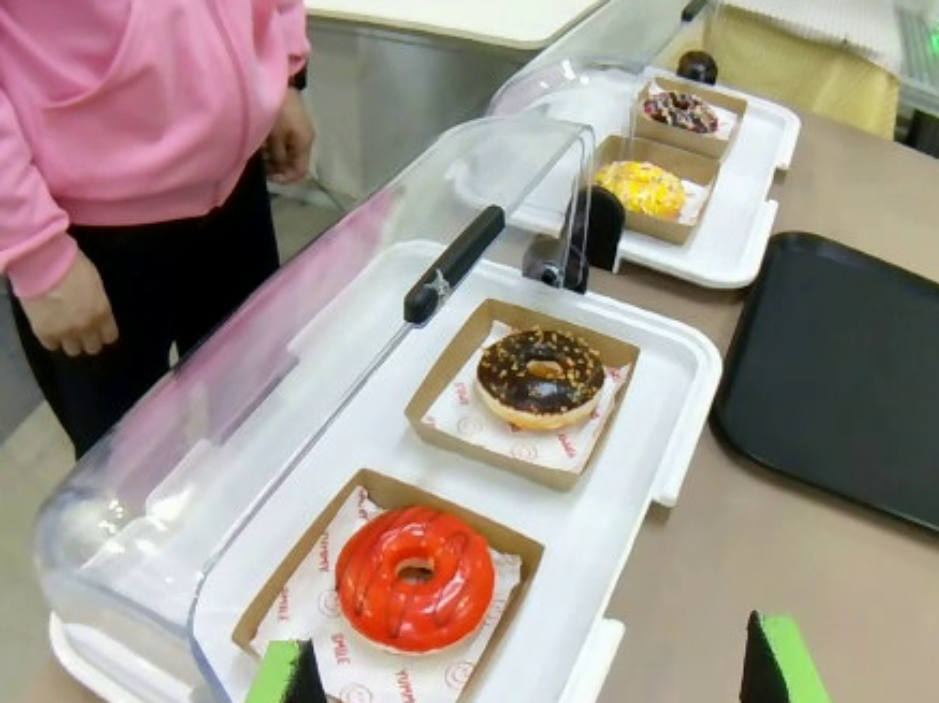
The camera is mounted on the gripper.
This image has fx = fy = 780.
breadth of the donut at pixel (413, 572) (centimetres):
9.1
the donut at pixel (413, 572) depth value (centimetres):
45.4
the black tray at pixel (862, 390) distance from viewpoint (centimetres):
61.6
